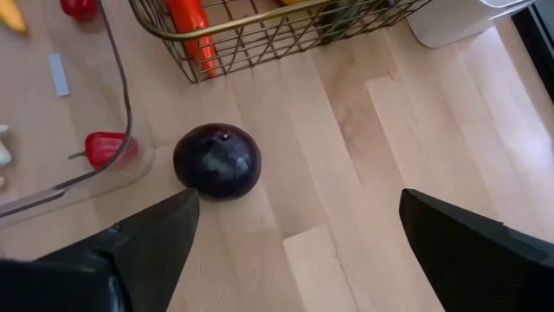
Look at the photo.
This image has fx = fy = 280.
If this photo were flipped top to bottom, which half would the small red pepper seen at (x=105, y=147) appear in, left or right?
Left
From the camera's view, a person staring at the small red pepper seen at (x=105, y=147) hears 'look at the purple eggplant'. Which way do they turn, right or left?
Right
